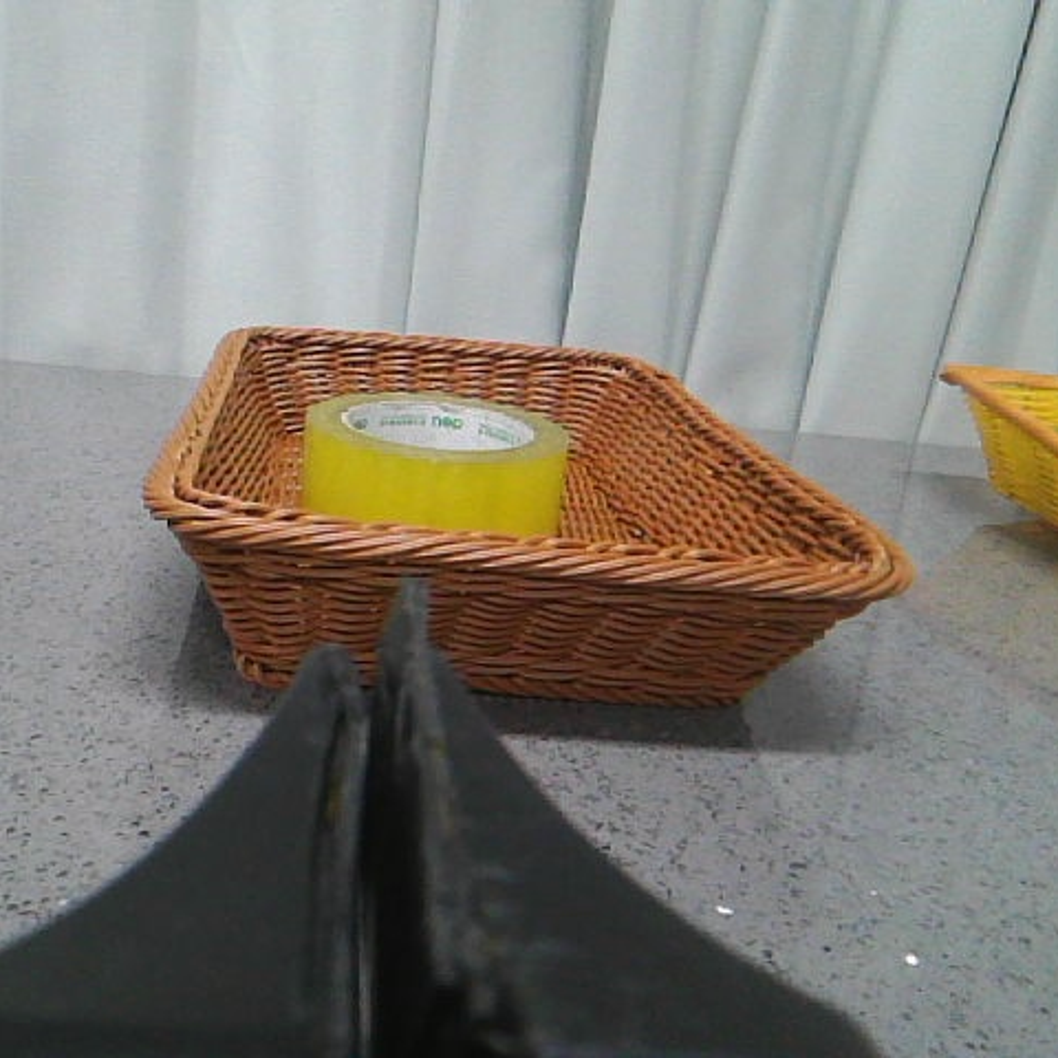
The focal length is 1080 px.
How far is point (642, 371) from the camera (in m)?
0.602
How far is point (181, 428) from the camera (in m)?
0.402
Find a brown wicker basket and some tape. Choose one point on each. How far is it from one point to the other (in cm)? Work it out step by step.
Brown wicker basket: at (699, 563), depth ≈ 31.5 cm
Tape: at (439, 461), depth ≈ 40.2 cm
Gap across the image ≈ 7.8 cm
Depth gap = 40.2 − 31.5 = 8.7 cm
Distance = √(gap across the image² + depth gap²) = √(7.8² + 8.7²) = 11.7 cm
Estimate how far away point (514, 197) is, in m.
0.757
